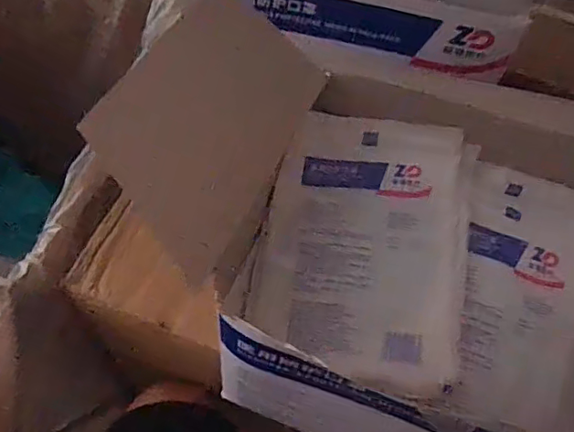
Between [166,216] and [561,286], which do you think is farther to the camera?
[166,216]

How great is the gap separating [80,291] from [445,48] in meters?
0.371

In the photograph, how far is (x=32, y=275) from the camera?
473mm

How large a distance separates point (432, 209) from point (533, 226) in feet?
0.253

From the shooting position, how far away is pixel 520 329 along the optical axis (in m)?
0.370

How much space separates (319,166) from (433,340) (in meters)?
0.146

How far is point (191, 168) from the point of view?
51.7 centimetres

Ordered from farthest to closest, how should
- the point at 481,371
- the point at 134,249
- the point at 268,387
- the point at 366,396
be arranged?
1. the point at 134,249
2. the point at 268,387
3. the point at 481,371
4. the point at 366,396

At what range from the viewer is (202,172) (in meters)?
0.518

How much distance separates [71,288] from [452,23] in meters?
0.386

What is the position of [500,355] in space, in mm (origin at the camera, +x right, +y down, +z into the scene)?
(140, 91, 361)

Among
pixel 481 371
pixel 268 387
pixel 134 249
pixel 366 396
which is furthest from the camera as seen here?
pixel 134 249

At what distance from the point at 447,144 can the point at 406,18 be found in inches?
4.73

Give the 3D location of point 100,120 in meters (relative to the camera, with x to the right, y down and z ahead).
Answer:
(-0.174, -0.089, 0.514)

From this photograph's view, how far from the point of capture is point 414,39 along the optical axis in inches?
18.10

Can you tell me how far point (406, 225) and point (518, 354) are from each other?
112 millimetres

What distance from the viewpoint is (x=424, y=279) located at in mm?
365

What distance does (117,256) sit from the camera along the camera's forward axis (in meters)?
0.493

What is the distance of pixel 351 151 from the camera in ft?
1.338

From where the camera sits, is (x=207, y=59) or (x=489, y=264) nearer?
(x=489, y=264)

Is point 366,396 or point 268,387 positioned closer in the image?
point 366,396

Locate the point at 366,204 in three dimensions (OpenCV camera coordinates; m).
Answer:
(0.057, -0.008, 0.392)

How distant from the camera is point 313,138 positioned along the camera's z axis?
409mm
